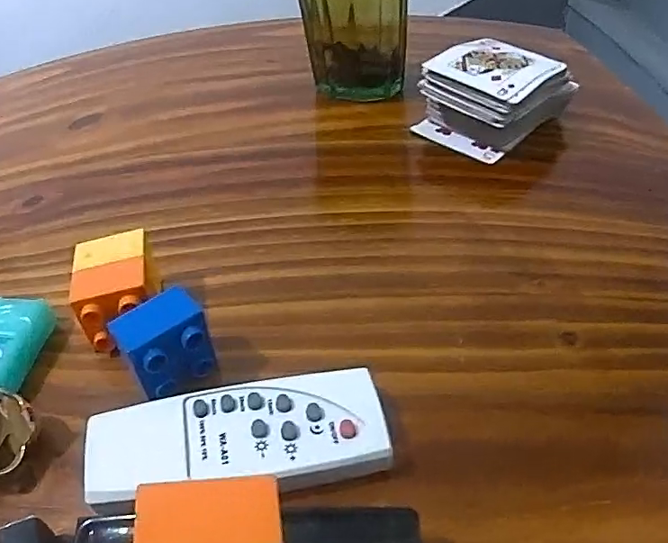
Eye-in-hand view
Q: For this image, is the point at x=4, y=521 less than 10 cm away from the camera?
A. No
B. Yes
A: A. No
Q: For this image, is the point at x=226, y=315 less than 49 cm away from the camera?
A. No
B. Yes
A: B. Yes
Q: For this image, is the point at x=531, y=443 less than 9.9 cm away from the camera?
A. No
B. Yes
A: A. No
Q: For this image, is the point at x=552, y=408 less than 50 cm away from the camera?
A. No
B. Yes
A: B. Yes
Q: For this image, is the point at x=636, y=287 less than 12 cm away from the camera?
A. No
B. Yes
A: A. No
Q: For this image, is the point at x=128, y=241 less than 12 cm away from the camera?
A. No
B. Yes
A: A. No
